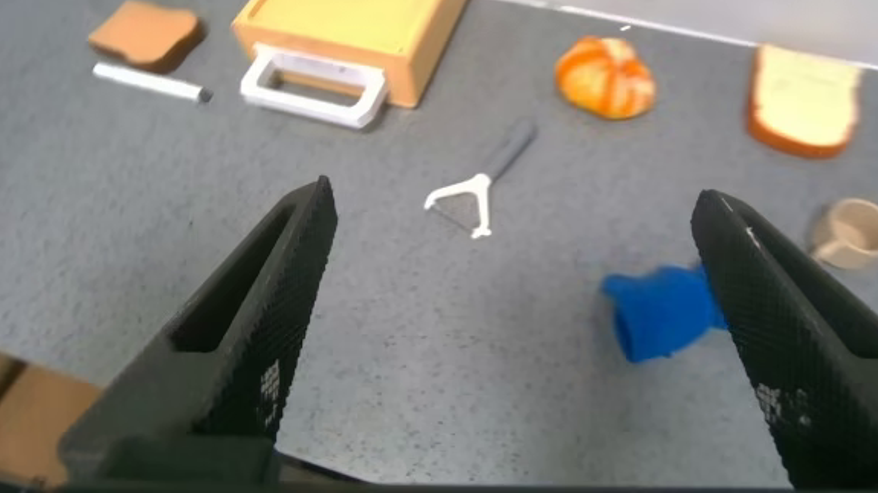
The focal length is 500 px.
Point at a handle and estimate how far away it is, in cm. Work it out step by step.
Position in the image: (274, 58)
Endpoints: (307, 117), (321, 56)
Span in pixels = sqrt((321 - 307)^2 + (117 - 56)^2) = 63 px
True span: about 6.6 cm
Depth = focal length * true span / span in pixels = 500 * 6.6 / 63 = 52.4 cm
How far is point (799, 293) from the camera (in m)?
0.09
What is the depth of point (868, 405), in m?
0.07
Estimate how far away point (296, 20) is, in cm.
50.8
